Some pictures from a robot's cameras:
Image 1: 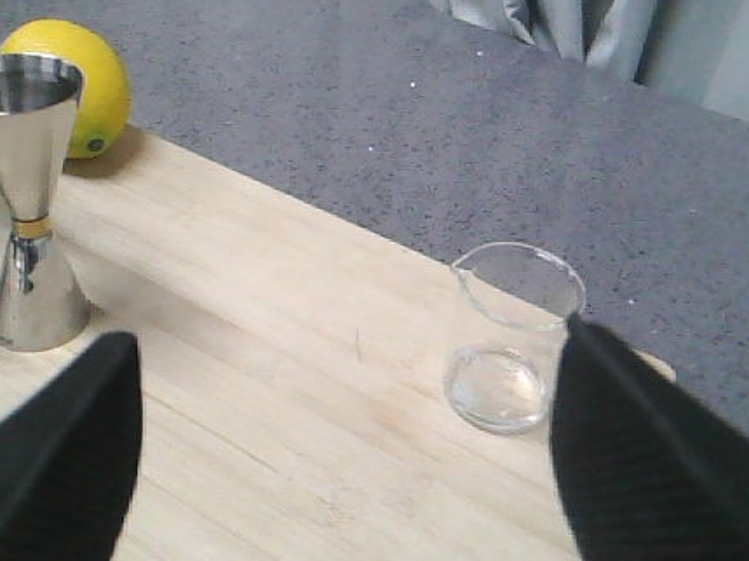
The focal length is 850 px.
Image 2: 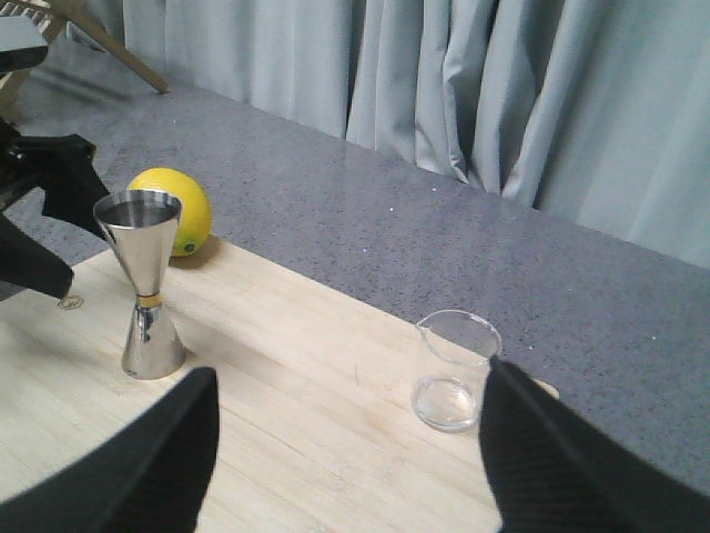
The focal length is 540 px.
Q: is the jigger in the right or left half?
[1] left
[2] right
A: 1
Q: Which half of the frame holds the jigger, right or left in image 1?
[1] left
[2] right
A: 1
